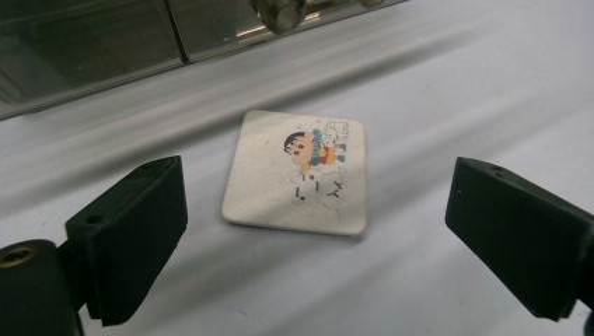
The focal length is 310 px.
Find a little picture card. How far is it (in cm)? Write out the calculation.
Location: (296, 171)
Edge pixels: (231, 166), (366, 178)
Span in pixels = √((366 − 231)² + (178 − 166)²) = 136 px
Real span ≈ 6.0 cm
Depth = focal length × real span / span in pixels = 310 × 6.0 / 136 = 13.7 cm
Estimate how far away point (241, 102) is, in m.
0.158
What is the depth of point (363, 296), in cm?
11.2
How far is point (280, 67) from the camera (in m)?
0.171
